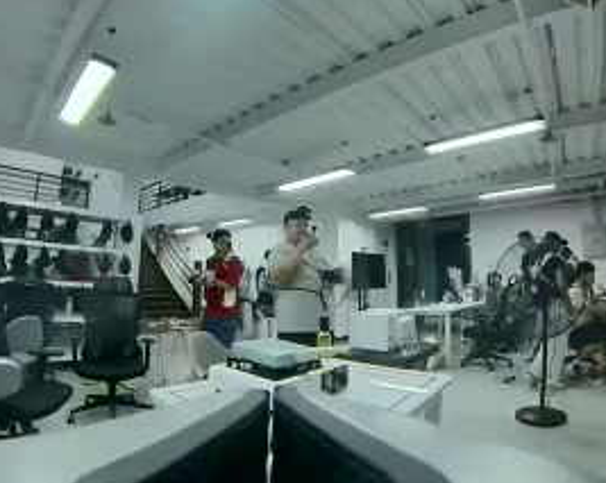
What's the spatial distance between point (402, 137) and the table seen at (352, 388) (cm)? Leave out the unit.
382
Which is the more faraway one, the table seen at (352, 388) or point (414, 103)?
point (414, 103)
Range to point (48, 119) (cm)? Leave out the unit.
311
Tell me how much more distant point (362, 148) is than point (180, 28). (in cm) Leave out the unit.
238
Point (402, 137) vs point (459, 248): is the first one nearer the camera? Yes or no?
Yes
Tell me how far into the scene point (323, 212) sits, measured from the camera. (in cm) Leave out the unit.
505
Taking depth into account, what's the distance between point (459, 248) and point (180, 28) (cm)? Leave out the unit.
478
